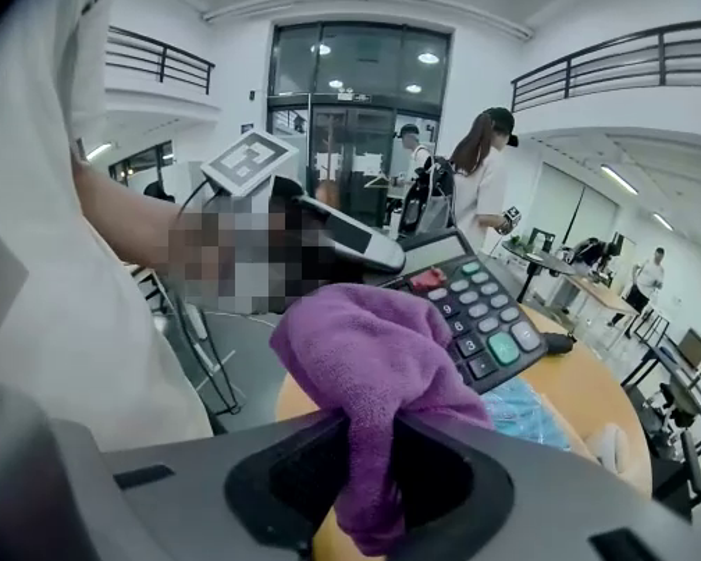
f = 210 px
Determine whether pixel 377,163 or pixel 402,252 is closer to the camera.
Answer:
Pixel 402,252
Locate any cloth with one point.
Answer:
373,358
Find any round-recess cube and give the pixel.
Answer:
Round-recess cube not found
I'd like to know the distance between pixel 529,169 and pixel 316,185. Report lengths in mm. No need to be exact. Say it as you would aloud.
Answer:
Four thousand five hundred nineteen millimetres
